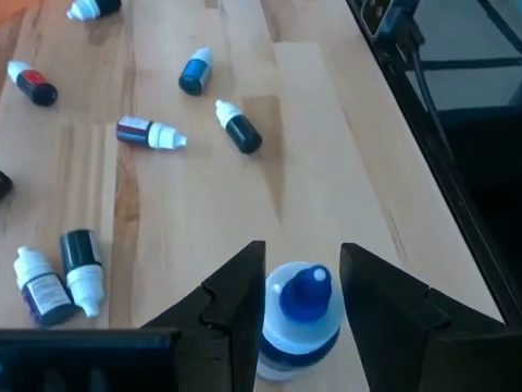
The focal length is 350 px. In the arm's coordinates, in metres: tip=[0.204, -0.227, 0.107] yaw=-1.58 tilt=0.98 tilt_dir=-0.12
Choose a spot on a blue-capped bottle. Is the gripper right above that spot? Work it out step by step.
Blue-capped bottle: pixel (299, 316)
Going straight down, the gripper lands at: (265, 342)
Error right in the image ~ -0.003 m
Error up in the image ~ -0.016 m (as if seen from straight overhead; perspective puts the point's pixel above the landing spot)
Image right, in the arm's axes = (cos(yaw), sin(yaw)) = (cos(-1.58), sin(-1.58)) = (-0.009, -1.000)
Image up, in the arm's axes = (-sin(yaw), cos(yaw)) = (1.000, -0.009)
Move = error right * image right + error up * image up = -0.003 * (-0.009, -1.000) + (-0.016) * (1.000, -0.009) = (-0.016, 0.003) m
Target = tip + move = (0.204, -0.227) + (-0.016, 0.003) = (0.188, -0.224) m
Length of the move = sqrt((-0.016)**2 + 0.003**2) = 0.016 m
Lined up (within 0.02 m)? 0.016 < 0.02, so yes
